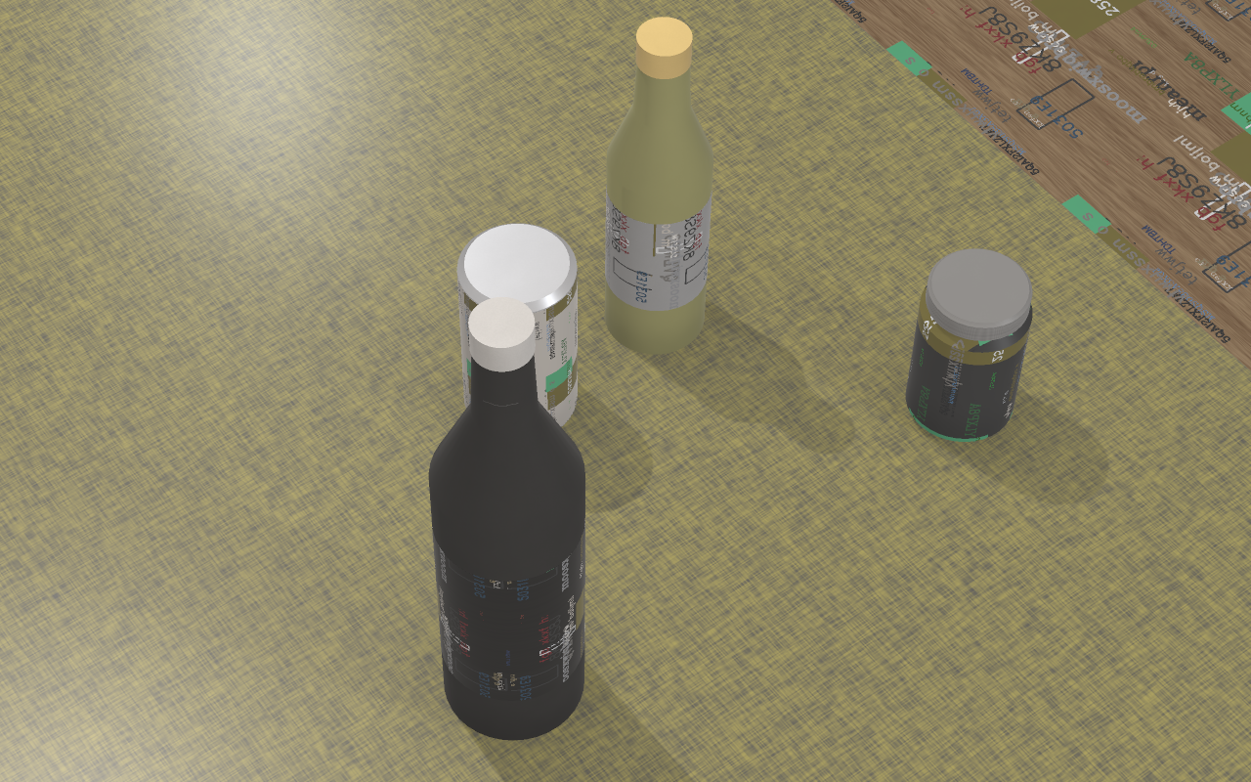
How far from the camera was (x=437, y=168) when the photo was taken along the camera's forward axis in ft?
5.450

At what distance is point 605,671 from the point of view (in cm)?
143.3

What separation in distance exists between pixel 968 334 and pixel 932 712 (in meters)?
0.207

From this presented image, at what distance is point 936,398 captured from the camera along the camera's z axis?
59.21 inches

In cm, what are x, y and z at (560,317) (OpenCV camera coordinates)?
(-3.6, -4.0, 145.3)

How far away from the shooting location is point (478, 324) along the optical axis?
3.911 ft

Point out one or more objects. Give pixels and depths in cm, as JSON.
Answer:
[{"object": "bottle", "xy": [509, 542], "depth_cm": 126.2}]

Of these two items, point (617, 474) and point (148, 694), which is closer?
point (148, 694)

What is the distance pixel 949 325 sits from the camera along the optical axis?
145.7 cm

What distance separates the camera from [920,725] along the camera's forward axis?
4.641 ft

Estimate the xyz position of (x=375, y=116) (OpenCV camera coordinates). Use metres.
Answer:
(-0.159, -0.175, 1.688)

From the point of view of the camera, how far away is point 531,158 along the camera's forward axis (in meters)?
1.668

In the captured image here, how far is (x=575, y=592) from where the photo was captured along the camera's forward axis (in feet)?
4.364

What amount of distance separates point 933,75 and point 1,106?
1.560m

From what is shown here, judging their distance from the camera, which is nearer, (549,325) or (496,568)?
(496,568)

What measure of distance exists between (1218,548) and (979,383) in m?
0.164

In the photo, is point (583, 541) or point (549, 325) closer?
point (583, 541)
